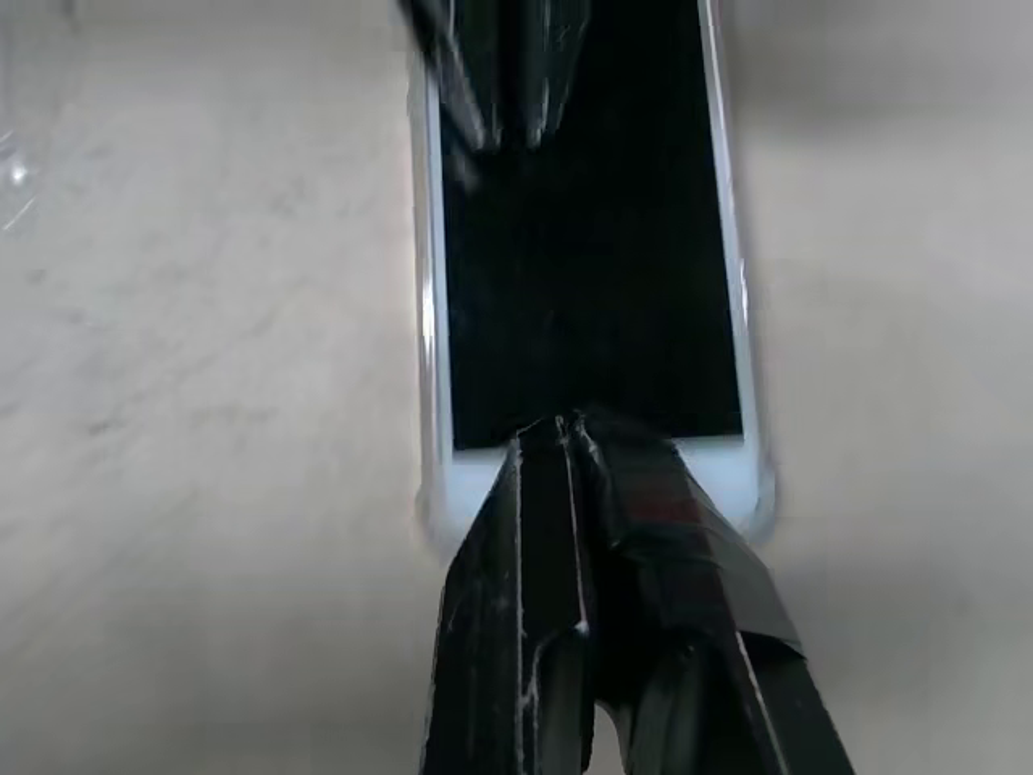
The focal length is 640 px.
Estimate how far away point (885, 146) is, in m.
0.113
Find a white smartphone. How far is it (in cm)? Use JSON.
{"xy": [583, 278], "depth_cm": 10.6}
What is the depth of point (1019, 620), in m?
0.102
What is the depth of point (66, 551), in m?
0.096
